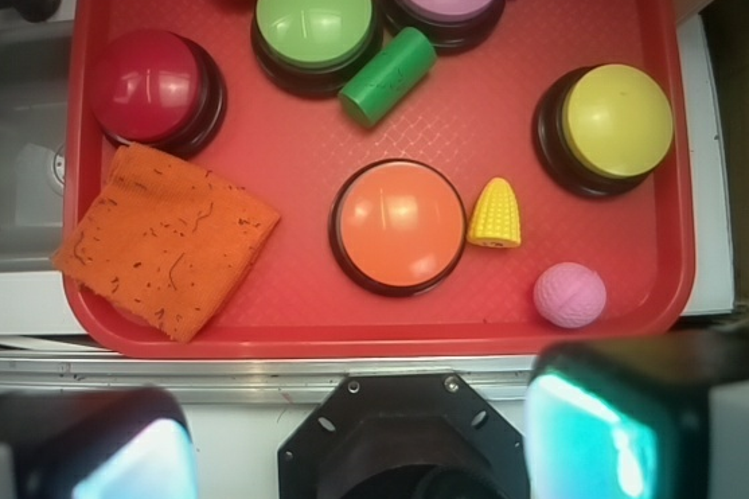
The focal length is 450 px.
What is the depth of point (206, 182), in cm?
28.4
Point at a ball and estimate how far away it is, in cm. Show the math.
Pixel: (572, 296)
Opposite edges: (533, 295), (607, 295)
Size in the image = 607 − 533 = 74 px
Real size ≈ 4.3 cm
Depth = focal length × real size / size in the image = 450 × 4.3 / 74 = 26.1 cm
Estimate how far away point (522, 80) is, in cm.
29.8
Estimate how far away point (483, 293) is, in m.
0.293
